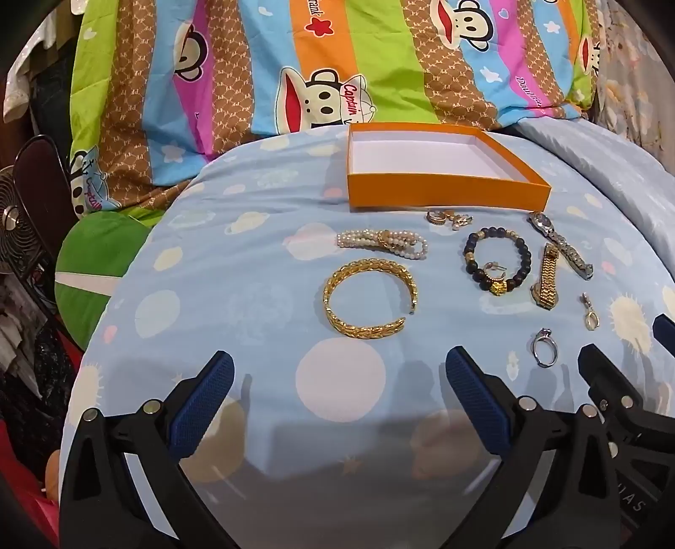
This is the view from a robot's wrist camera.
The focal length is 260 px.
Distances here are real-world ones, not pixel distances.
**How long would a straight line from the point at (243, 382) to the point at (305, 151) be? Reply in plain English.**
Best guess: 32.6 cm.

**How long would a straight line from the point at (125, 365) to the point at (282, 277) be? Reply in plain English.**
Best guess: 14.3 cm.

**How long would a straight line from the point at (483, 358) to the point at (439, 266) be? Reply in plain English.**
Best guess: 7.3 cm.

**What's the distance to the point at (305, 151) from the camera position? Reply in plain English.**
Estimated at 34.9 cm.

